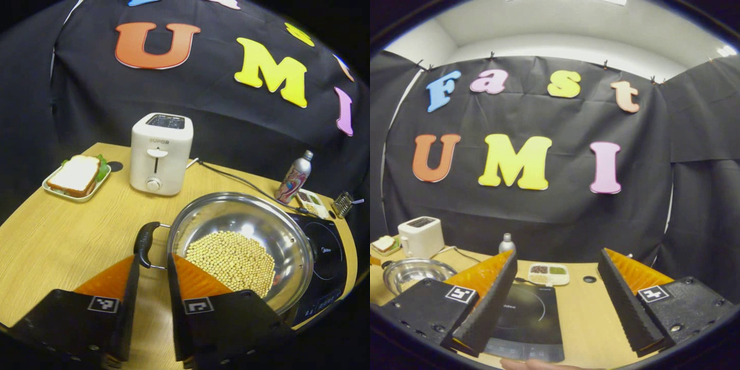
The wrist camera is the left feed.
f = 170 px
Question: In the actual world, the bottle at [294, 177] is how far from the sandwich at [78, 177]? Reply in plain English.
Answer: Just about 0.532 m.

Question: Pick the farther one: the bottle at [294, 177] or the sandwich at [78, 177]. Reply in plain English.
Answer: Farther: the bottle

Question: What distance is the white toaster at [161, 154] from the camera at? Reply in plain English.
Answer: 0.279 m.

